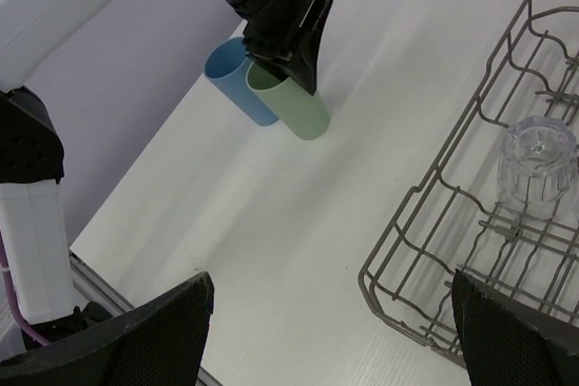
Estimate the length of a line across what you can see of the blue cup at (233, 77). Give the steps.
Real size ≈ 12.0 cm
Edge pixels: (219, 46), (251, 118)
Size in pixels = √((251 - 219)² + (118 - 46)²) = 79 px
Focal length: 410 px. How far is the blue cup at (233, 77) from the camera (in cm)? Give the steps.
Depth = focal length × real size / size in pixels = 410 × 12.0 / 79 = 62.3 cm
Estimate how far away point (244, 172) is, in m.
0.678
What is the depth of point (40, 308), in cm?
48.1
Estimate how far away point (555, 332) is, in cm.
8.9
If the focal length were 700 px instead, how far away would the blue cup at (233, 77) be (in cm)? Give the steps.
Depth = focal length × real size / size in pixels = 700 × 12.0 / 79 = 106.3 cm
